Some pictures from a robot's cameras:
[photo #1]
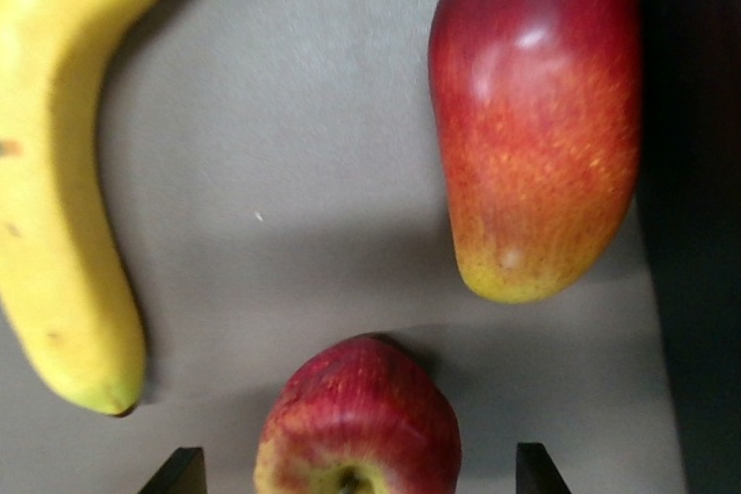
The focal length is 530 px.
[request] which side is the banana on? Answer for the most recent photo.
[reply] left
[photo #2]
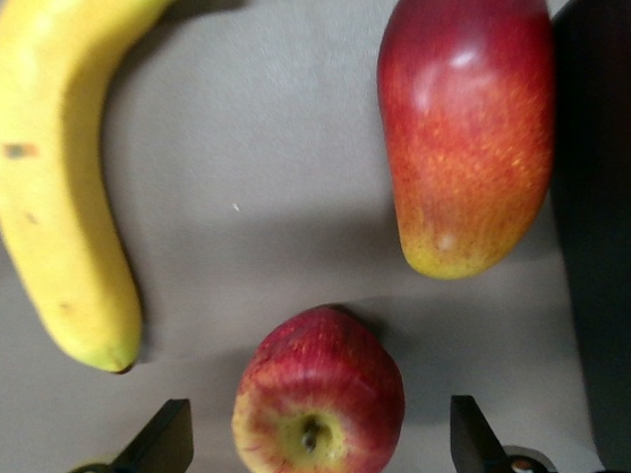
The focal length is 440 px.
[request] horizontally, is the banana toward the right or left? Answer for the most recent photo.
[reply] left
